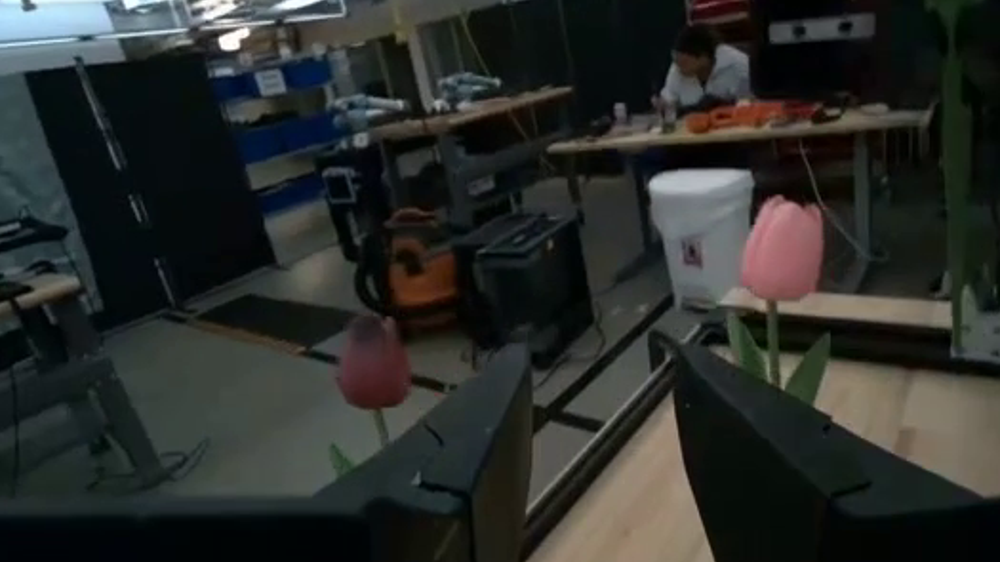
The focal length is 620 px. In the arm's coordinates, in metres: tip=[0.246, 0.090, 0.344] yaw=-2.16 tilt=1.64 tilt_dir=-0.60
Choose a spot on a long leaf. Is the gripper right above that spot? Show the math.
Long leaf: pixel (812, 366)
Where the gripper would land: below the picture
Gap right in the picture ≈ 0.094 m
Gap up in the picture ≈ 0.162 m
Picture right, in the arm's axes = (cos(yaw), sin(yaw)) = (cos(-2.16), sin(-2.16)) = (-0.556, -0.831)
Picture up, in the arm's axes = (-sin(yaw), cos(yaw)) = (0.831, -0.556)
Move = gap right × picture right + gap up × picture up = 0.094 × (-0.556, -0.831) + 0.162 × (0.831, -0.556) = (0.082, -0.168) m
Goal = tip + move = (0.246, 0.090) + (0.082, -0.168) = (0.328, -0.078) m
Distance to move = √(0.082² + (-0.168)²) = 0.187 m
Lined up (within 0.02 m)? 0.187 ≥ 0.02, so no
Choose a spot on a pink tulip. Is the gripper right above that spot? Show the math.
Pink tulip: pixel (781, 252)
Where the gripper would land: below the picture
Gap right in the picture ≈ 0.083 m
Gap up in the picture ≈ 0.162 m
Picture right, in the arm's axes = (cos(yaw), sin(yaw)) = (cos(-2.16), sin(-2.16)) = (-0.556, -0.831)
Picture up, in the arm's axes = (-sin(yaw), cos(yaw)) = (0.831, -0.556)
Move = gap right × picture right + gap up × picture up = 0.083 × (-0.556, -0.831) + 0.162 × (0.831, -0.556) = (0.088, -0.159) m
Goal = tip + move = (0.246, 0.090) + (0.088, -0.159) = (0.334, -0.069) m
Distance to move = √(0.088² + (-0.159)²) = 0.182 m
Lined up (within 0.02 m)? 0.182 ≥ 0.02, so no
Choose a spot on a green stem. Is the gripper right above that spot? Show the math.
Green stem: pixel (770, 303)
Where the gripper would land: below the picture
Gap right in the picture ≈ 0.080 m
Gap up in the picture ≈ 0.172 m
Picture right, in the arm's axes = (cos(yaw), sin(yaw)) = (cos(-2.16), sin(-2.16)) = (-0.556, -0.831)
Picture up, in the arm's axes = (-sin(yaw), cos(yaw)) = (0.831, -0.556)
Move = gap right × picture right + gap up × picture up = 0.080 × (-0.556, -0.831) + 0.172 × (0.831, -0.556) = (0.098, -0.162) m
Goal = tip + move = (0.246, 0.090) + (0.098, -0.162) = (0.344, -0.072) m
Distance to move = √(0.098² + (-0.162)²) = 0.189 m
Lined up (within 0.02 m)? 0.189 ≥ 0.02, so no
